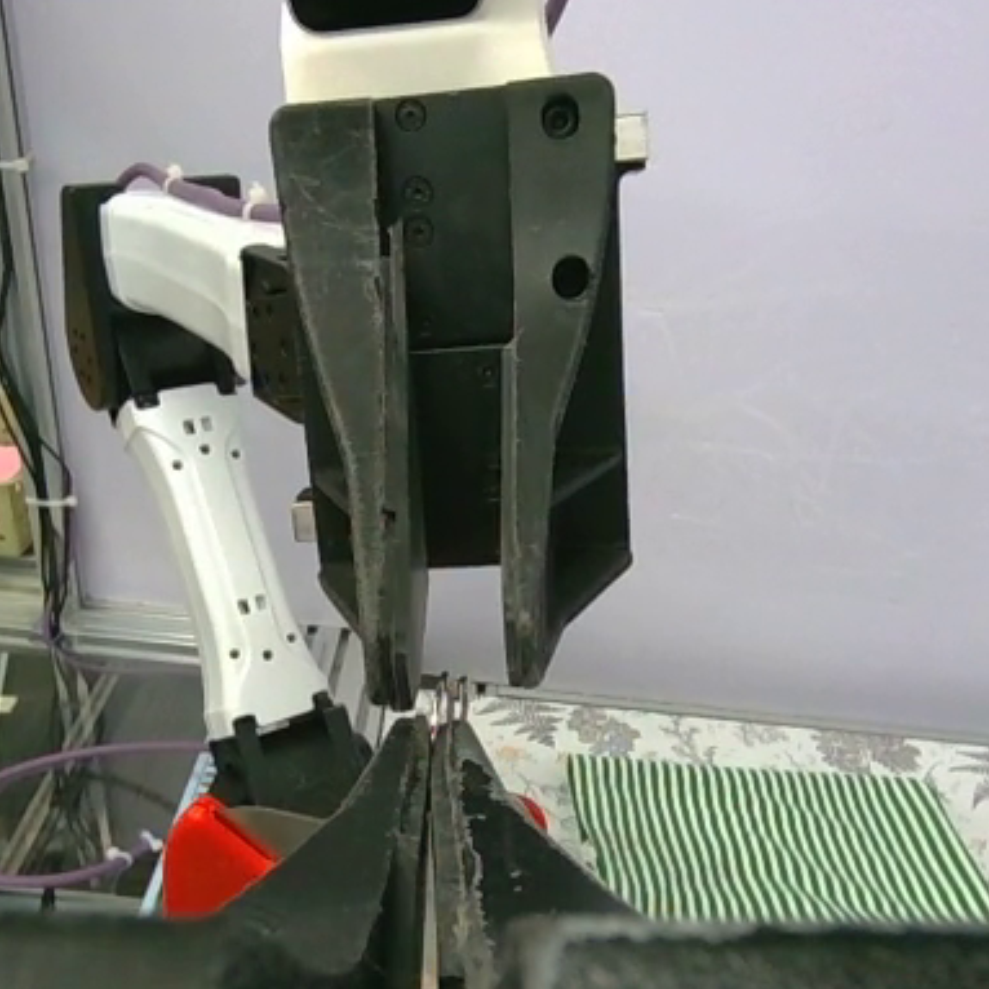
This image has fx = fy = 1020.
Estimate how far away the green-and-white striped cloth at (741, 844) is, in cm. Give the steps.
True size ≈ 27.4 cm
Opposite edges: (585, 834), (972, 860)
Apparent size = √((972 - 585)² + (860 - 834)²) = 388 px
Depth = focal length · true size / apparent size = 1020 · 27.4 / 388 = 72.0 cm
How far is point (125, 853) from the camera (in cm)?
66.9
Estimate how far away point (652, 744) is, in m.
0.809
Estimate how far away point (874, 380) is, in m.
0.754
